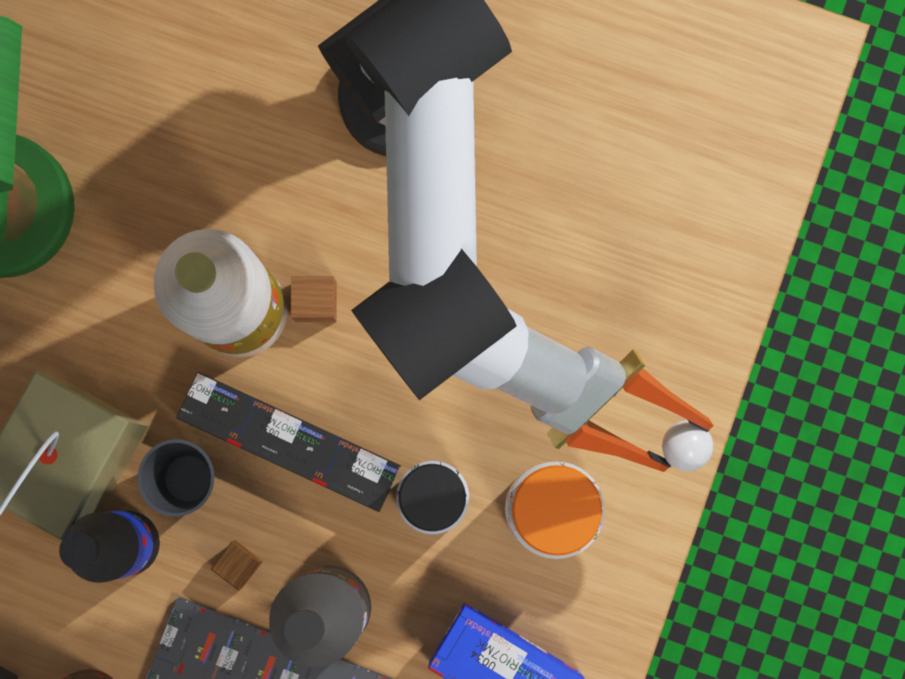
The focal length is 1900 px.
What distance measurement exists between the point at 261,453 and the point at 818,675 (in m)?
1.05

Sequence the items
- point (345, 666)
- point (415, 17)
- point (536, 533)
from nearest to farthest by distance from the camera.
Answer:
point (415, 17) < point (536, 533) < point (345, 666)

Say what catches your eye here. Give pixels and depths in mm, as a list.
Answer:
- bottle (220, 293): 1501 mm

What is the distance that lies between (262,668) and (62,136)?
53.1cm

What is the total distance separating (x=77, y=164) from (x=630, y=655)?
0.69 m

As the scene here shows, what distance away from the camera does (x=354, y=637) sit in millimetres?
1561

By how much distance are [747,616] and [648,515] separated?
78.3cm

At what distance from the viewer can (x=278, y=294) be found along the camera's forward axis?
169.4cm

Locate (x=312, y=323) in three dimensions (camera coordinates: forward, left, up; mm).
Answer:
(1775, 130, 15)

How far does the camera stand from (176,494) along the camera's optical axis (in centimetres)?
175.9

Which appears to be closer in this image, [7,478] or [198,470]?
[7,478]

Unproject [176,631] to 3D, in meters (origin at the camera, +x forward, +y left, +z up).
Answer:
(1.742, 0.252, -0.267)

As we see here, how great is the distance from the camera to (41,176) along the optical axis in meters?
1.75

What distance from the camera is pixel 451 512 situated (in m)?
1.63

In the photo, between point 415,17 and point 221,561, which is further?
point 221,561

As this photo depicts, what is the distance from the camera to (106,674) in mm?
1745

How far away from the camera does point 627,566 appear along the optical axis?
175.6 centimetres

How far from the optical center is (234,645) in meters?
1.74
